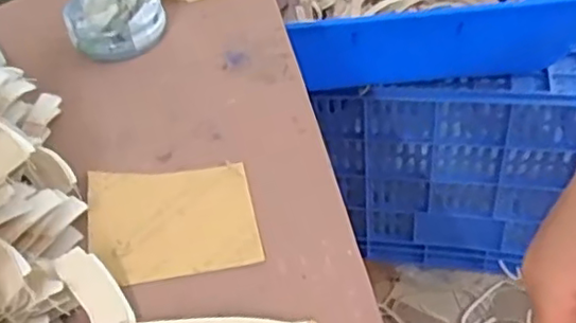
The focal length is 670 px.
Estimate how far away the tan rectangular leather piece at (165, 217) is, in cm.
36.8
